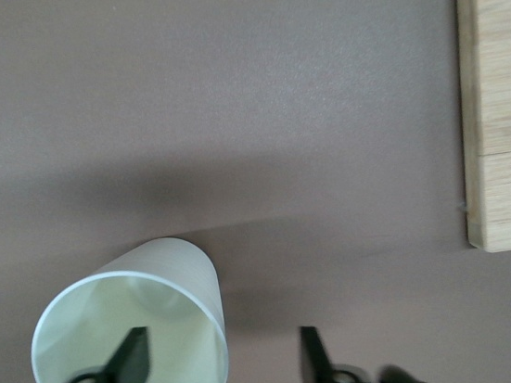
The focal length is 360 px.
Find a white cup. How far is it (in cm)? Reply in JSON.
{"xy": [70, 337], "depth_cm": 15.3}
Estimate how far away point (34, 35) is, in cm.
18.8
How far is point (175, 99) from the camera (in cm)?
19.5
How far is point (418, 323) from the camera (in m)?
0.222
